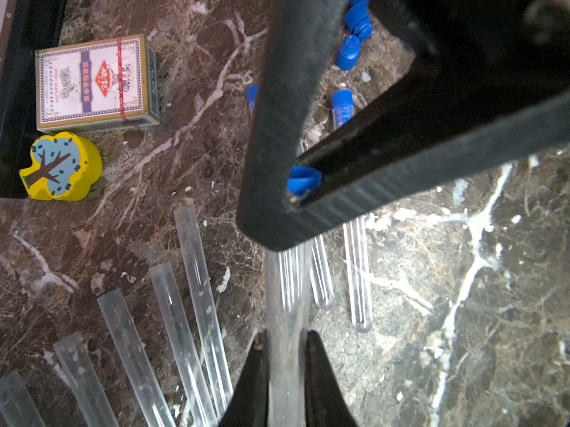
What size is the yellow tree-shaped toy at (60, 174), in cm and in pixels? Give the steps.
Real size ≈ 4.9 cm
Opposite edges: (59, 199), (62, 131)
Apparent size = sqrt((62 - 59)^2 + (199 - 131)^2) = 68 px
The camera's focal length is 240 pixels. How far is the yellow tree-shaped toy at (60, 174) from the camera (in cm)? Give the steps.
Distance from the camera = focal length * real size / apparent size = 240 * 4.9 / 68 = 17.3 cm
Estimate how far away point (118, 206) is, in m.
0.19
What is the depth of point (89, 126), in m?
0.18
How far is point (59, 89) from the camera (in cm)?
18.3
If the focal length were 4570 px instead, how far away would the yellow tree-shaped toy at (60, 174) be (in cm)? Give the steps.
Distance from the camera = focal length * real size / apparent size = 4570 * 4.9 / 68 = 329.3 cm
